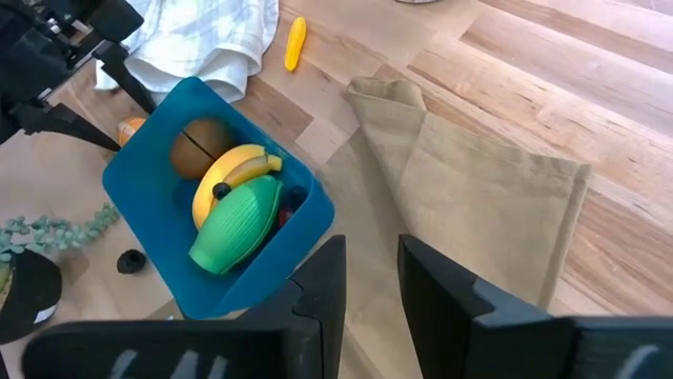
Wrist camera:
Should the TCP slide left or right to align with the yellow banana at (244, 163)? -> Should be left.
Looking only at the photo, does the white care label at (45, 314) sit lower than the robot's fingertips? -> Yes.
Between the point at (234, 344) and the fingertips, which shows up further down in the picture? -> The point at (234, 344) is further down in the picture.
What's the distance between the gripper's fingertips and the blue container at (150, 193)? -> Roughly 11 in.
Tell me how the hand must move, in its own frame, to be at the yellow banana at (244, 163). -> The TCP reaches the yellow banana at (244, 163) after a tool-frame translation of 4 in left, 1 in down and 7 in forward.
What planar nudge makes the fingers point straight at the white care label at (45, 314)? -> Move the gripper 12 in left and 7 in down.
